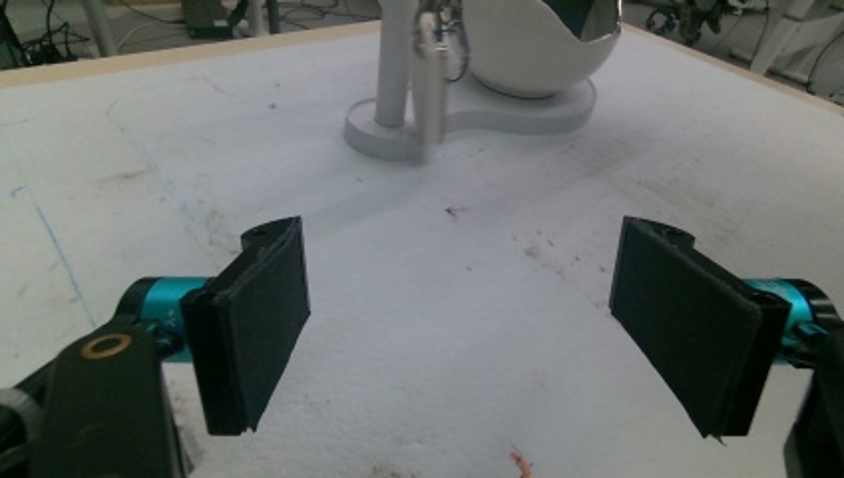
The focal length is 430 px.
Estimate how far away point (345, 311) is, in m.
0.191
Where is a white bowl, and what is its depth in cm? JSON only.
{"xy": [538, 48], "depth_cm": 29.2}
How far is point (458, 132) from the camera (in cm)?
31.8
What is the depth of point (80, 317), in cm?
17.0
